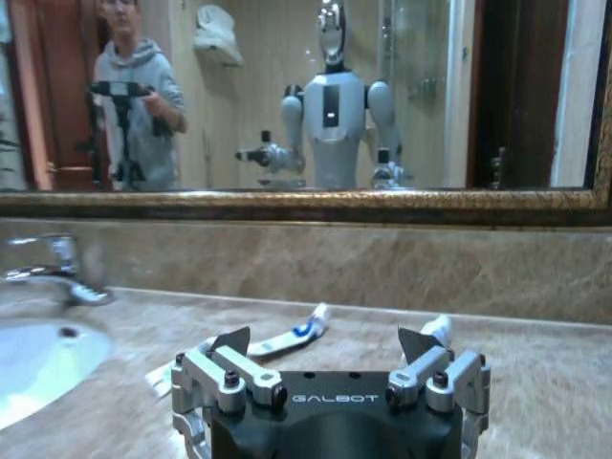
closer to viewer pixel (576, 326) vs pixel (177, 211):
pixel (576, 326)
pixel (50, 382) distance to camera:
0.489 metres
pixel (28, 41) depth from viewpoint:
1.952 metres
